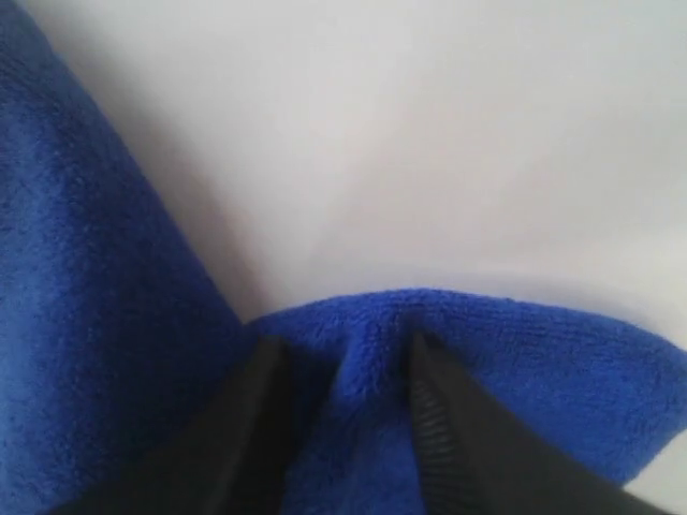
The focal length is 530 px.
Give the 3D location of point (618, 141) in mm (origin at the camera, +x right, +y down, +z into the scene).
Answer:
(58, -20, 112)

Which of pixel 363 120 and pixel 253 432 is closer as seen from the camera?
pixel 253 432

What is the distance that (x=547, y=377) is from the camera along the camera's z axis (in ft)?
0.370

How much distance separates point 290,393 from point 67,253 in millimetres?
52

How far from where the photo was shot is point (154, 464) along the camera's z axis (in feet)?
0.231

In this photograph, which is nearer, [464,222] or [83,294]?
[83,294]

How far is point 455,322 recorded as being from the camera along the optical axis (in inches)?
4.27

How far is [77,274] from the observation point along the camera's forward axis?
91 millimetres

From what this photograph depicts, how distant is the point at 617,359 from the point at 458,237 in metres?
0.041

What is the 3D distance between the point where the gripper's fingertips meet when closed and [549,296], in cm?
4.9

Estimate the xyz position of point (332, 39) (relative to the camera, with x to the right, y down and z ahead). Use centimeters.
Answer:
(-0.2, -4.0, 10.8)

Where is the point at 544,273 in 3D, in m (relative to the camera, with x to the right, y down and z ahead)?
(0.046, 0.009, 0.120)

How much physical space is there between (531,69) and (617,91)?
1.8 centimetres

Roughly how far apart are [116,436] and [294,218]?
54 millimetres

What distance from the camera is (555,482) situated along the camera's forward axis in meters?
0.065

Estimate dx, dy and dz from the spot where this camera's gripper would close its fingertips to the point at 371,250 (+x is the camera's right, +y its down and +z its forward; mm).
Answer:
(5, -28, 1)

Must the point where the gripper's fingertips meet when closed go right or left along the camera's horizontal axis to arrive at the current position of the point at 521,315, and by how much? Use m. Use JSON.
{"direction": "right", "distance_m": 0.035}

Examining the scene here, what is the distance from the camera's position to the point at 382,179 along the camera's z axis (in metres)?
0.116

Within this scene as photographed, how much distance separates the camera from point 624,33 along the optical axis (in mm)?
107

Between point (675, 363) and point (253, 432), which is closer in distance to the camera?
point (253, 432)

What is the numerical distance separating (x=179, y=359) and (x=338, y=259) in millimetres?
40

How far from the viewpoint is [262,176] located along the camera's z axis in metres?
0.116

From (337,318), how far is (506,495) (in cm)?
5.2

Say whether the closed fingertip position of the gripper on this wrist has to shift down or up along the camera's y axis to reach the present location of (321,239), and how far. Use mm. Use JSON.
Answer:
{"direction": "up", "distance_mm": 30}

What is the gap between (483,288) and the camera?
0.122m
